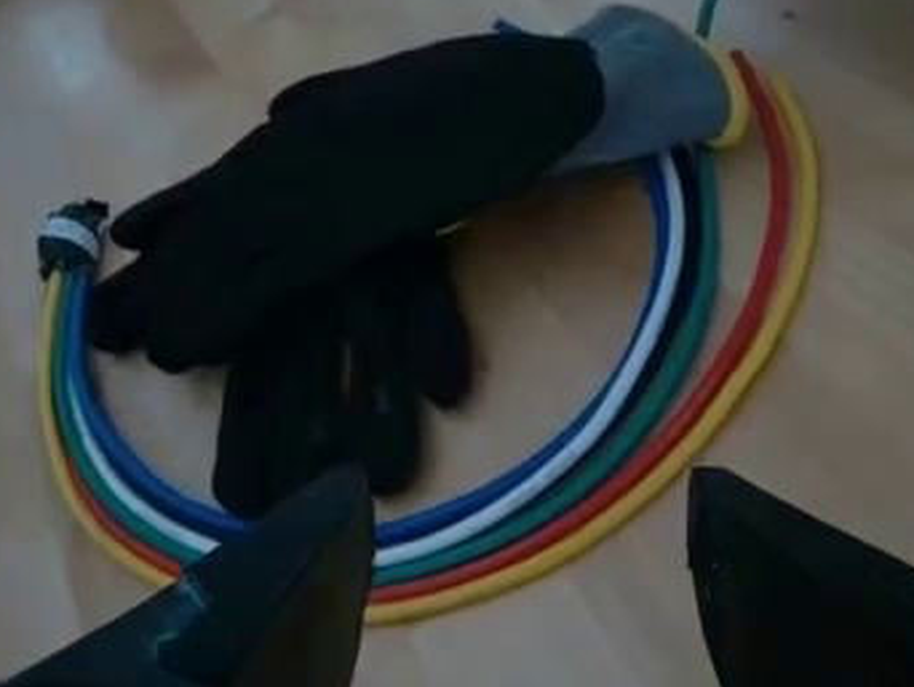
What's the distance from the claw tips to the glove at (332, 378)? Tell me briefly.

Estimated at 168 mm.

